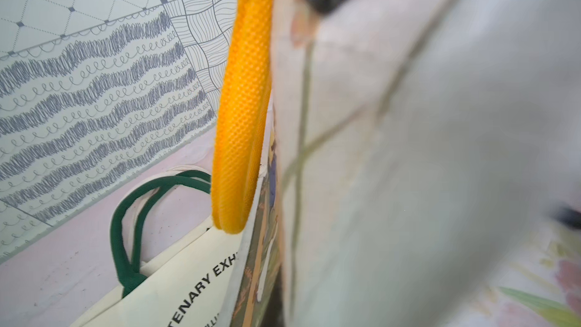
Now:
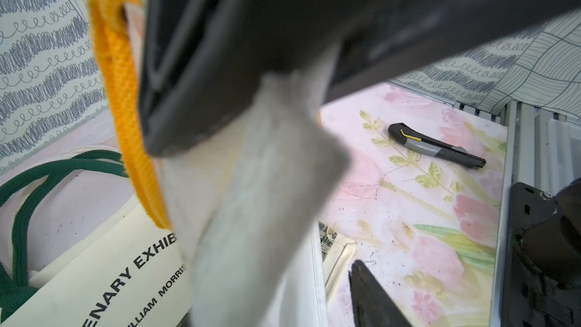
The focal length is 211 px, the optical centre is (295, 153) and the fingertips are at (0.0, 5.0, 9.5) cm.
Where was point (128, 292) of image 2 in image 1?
[207, 296]
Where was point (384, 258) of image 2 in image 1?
[459, 319]
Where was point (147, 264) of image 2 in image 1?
[223, 273]
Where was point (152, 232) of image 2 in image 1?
[227, 245]
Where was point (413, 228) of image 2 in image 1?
[497, 291]
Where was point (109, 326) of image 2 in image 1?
[191, 322]
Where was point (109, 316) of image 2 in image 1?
[192, 313]
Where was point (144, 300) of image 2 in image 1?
[218, 307]
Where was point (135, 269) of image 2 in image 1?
[213, 276]
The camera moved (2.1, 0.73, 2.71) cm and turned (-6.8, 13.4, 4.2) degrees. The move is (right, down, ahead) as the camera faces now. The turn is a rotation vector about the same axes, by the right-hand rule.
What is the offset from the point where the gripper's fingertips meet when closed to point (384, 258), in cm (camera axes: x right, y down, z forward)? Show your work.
In image 1: (459, 319)
Lens distortion: small
Without the rotation = (459, 319) rotated by (6.8, -13.4, -4.2) degrees = (391, 256)
Disparity in x = 391 − 384 = 7 px, too small to triangulate
Depth by eye ≈ 27.8 cm
Right of the camera ≈ 11.9 cm
Down from the camera ≈ 13.0 cm
Offset = (right, down, depth) − fingertips = (11.9, 13.0, 27.8) − (0.0, 5.0, 9.5) = (11.9, 8.0, 18.3) cm
Would closing now pinch that exact spot? no
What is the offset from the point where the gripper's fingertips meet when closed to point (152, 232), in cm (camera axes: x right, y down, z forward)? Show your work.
In image 1: (227, 245)
Lens distortion: small
Without the rotation = (227, 245) rotated by (6.8, -13.4, -4.2) degrees = (179, 231)
Disparity in x = 179 − 152 = 27 px
Pixels from centre = 179 − 295 = -116 px
Depth = (focal length × move right − pixels from centre × move ahead) ÷ disparity = (211 × 2.1 − (-116) × 2.71) ÷ 27 = (443.1 − (-314.36)) ÷ 27 = 757.46 ÷ 27 = 28.1 cm
Right of the camera ≈ -19.0 cm
Down from the camera ≈ 9.8 cm
Offset = (right, down, depth) − fingertips = (-19.0, 9.8, 28.1) − (0.0, 5.0, 9.5) = (-19.0, 4.8, 18.6) cm
Would closing now pinch that exact spot? no
